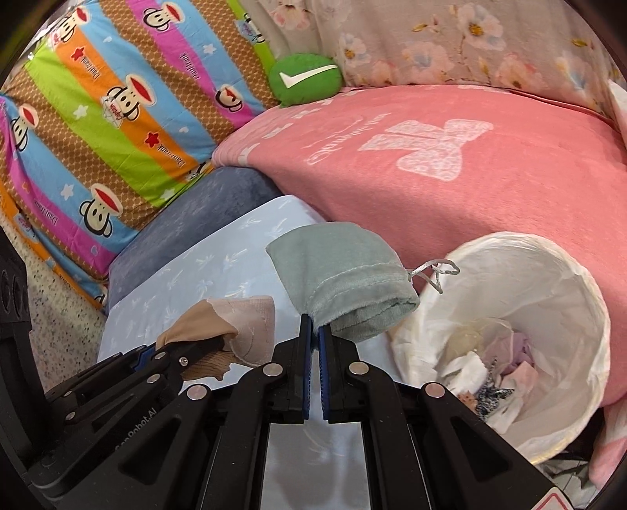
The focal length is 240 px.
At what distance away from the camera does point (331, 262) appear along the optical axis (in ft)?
0.436

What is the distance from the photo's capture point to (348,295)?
0.119 m

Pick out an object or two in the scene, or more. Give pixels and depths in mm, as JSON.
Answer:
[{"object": "pink blanket", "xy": [470, 176], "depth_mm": 287}, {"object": "grey pouch", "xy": [340, 282], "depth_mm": 123}]

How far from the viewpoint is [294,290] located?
5.45 inches

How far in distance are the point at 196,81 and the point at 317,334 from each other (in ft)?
3.696

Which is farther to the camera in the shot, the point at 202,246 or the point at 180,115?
the point at 180,115

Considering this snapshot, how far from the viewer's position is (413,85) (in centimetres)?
73.0

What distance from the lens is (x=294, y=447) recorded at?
19.3 centimetres

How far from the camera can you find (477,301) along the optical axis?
0.972 feet

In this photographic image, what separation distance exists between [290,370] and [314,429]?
0.173m

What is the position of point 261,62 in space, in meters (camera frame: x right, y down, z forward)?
(-0.266, -0.998, 0.876)

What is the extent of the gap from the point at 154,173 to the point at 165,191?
0.100 m

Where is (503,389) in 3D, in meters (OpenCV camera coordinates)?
(0.271, 0.180, 0.234)

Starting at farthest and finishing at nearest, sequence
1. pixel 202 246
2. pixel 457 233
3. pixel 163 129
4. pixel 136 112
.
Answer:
1. pixel 163 129
2. pixel 136 112
3. pixel 202 246
4. pixel 457 233

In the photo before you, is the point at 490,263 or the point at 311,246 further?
the point at 490,263

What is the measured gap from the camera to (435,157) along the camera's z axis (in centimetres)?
34.1

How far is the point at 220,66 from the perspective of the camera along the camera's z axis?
2.477 feet

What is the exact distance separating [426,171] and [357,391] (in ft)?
1.143
